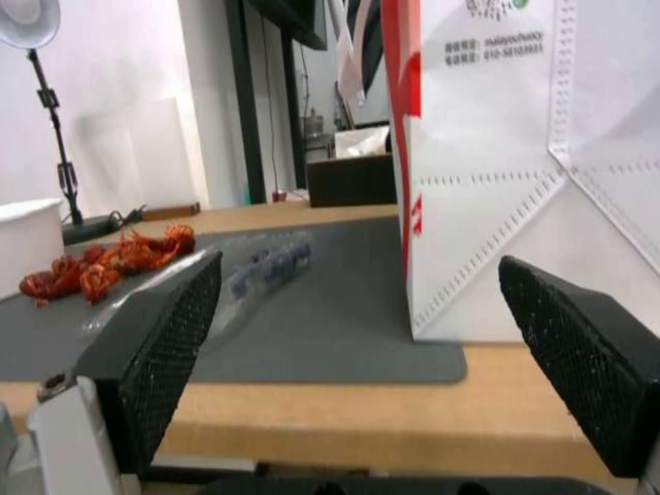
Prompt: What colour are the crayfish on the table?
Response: The crayfish are orange-red.

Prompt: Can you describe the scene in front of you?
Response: I'm looking across a table with a mat on it, between the two fingers of my gripper. A large bag with printed text stands on the right, and some crayfish lie on the left near a white tub and a clear plastic package. A lamp on a stand and some other items are in the background.

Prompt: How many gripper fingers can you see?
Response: Two gripper fingers.

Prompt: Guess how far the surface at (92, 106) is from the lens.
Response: 36.0 inches

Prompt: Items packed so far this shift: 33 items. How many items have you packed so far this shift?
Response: I have packed 33 items so far this shift.

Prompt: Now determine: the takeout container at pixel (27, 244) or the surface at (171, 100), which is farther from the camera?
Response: the surface at (171, 100)

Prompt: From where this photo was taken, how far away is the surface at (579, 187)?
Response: 8.4 inches

